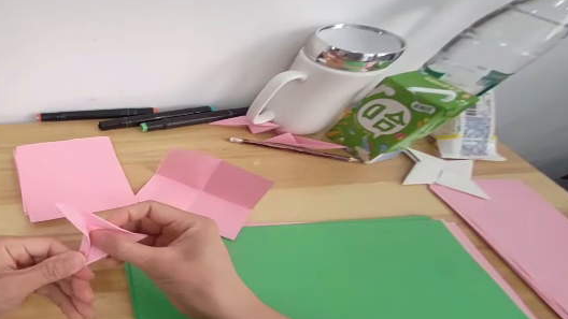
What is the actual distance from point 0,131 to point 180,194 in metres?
0.241

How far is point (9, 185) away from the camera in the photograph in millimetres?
277

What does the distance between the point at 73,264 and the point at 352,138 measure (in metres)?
0.364

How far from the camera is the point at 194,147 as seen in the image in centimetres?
41.2

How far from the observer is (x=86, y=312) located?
0.193 metres

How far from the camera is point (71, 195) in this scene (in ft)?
0.938

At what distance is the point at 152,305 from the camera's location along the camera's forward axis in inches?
10.17

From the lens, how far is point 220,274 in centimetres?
21.3

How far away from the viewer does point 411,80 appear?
0.438m

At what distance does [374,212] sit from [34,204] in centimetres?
32.9

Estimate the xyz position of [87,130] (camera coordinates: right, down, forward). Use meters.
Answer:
(-0.209, -0.051, 0.371)

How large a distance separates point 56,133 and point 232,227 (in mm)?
240

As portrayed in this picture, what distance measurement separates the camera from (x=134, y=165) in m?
0.359

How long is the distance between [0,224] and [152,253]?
0.173 meters

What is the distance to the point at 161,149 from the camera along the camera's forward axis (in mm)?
392

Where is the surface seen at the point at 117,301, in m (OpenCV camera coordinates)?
(-0.115, 0.154, 0.252)

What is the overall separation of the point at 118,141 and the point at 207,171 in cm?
11.5

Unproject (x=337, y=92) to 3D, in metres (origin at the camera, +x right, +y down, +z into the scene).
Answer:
(0.047, -0.090, 0.438)
